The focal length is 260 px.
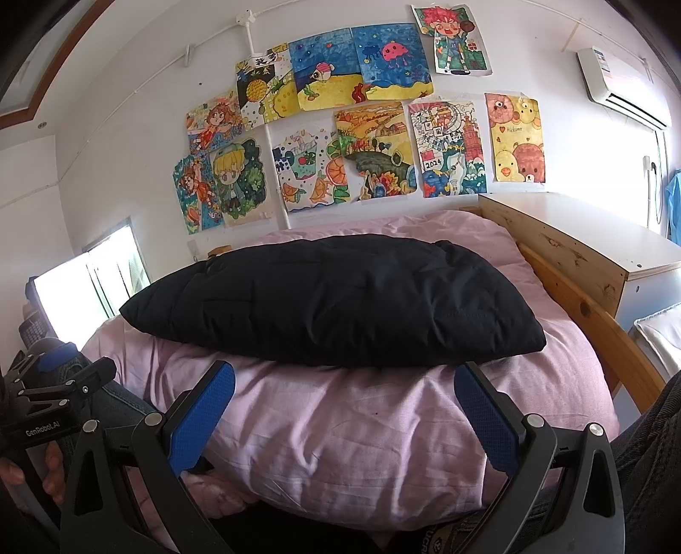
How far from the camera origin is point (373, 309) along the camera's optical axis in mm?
230

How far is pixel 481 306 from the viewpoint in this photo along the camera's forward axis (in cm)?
22.9

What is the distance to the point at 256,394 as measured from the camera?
27.2 cm

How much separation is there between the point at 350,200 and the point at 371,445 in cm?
90.7

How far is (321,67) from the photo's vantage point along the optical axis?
74.0 cm

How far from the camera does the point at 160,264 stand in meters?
1.268

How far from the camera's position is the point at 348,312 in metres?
0.235

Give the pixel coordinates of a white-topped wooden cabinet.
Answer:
(588, 239)

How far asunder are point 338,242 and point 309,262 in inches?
2.94

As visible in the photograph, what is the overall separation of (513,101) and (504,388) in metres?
1.096

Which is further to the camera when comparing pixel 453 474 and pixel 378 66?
pixel 378 66

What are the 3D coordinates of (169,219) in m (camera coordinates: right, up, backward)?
(-0.913, 0.355, -1.126)

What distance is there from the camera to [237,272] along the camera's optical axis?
28.4cm

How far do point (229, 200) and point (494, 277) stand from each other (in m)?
1.092

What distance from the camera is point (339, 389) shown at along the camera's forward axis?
0.883 feet

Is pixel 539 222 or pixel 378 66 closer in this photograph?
pixel 539 222

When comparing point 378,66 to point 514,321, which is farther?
point 378,66

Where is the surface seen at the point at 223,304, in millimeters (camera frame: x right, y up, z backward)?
(-126, -19, -257)
